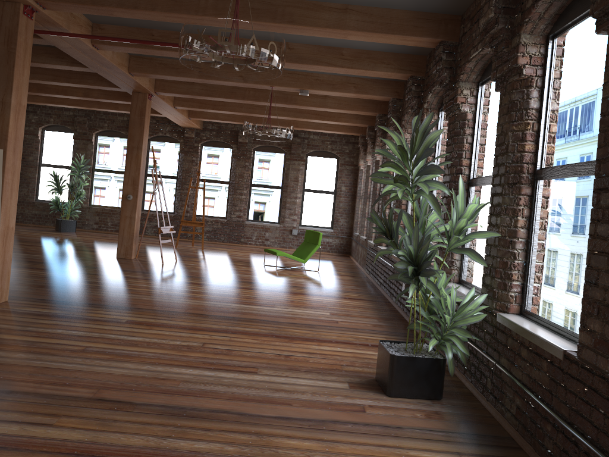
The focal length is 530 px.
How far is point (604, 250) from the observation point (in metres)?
2.55

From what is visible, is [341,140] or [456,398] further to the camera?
[341,140]

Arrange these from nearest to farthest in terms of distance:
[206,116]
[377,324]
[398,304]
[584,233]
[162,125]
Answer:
1. [584,233]
2. [377,324]
3. [398,304]
4. [206,116]
5. [162,125]

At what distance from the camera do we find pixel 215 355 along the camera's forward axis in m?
4.41

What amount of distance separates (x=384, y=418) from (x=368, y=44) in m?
4.64

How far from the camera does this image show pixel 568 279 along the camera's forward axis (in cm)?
319

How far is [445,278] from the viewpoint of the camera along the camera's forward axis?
415 centimetres

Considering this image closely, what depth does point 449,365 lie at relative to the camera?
3.78 m

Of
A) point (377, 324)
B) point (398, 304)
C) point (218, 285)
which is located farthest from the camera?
point (218, 285)

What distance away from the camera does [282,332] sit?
5.40 m

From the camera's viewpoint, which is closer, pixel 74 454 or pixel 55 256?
pixel 74 454

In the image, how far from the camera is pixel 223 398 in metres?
3.48

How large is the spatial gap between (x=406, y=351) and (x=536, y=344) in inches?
44.4

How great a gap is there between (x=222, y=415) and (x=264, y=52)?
2423mm

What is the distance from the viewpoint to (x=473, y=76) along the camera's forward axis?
204 inches

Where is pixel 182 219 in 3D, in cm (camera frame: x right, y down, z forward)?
(-290, 37, 1256)

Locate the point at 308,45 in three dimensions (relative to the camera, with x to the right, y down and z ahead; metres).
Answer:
(0.05, -2.05, 6.81)

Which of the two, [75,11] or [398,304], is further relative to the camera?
[398,304]

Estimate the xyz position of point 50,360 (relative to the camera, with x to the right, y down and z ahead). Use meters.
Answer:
(-1.87, 1.16, 3.89)

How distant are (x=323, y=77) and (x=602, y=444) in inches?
265

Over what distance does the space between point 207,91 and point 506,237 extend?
7.12 meters

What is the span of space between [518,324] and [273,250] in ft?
23.9

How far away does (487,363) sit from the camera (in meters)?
3.88
